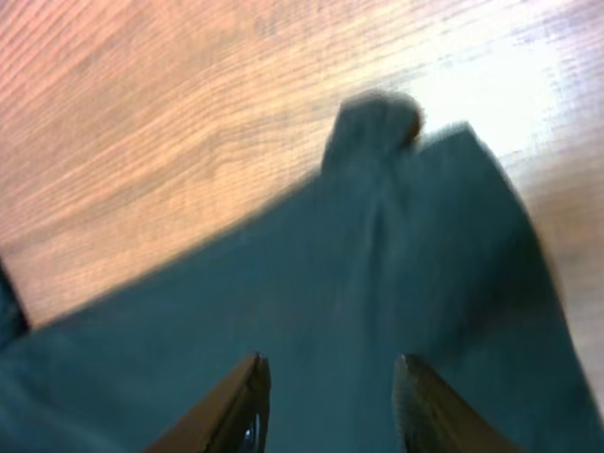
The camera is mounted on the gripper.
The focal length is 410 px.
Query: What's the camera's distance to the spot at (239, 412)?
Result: About 72 millimeters.
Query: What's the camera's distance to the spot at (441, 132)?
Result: About 168 millimeters.
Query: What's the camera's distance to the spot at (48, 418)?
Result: About 322 millimeters.
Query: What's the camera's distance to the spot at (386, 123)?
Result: About 177 millimeters.
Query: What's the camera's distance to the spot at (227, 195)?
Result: About 226 millimeters.
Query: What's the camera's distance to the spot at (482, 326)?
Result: About 167 millimeters.
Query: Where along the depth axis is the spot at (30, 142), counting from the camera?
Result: About 301 millimeters.
